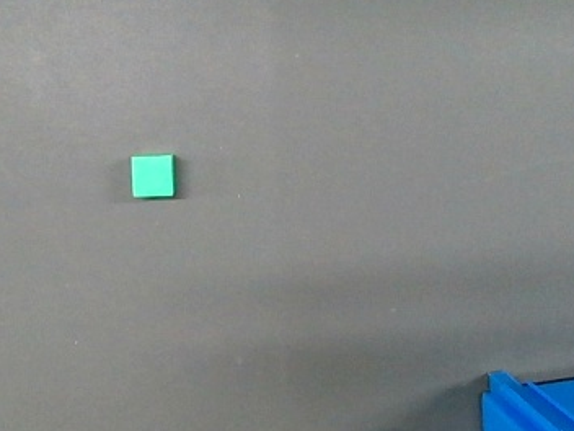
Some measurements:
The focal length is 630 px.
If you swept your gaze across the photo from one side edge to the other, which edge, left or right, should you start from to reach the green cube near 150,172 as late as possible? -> right
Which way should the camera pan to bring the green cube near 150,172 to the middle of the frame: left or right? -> left
